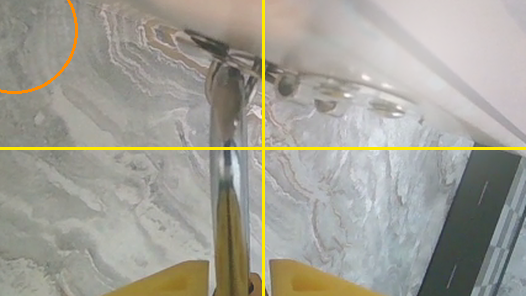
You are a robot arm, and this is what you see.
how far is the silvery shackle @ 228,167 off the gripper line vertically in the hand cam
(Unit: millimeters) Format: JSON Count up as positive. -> {"up_mm": 33}
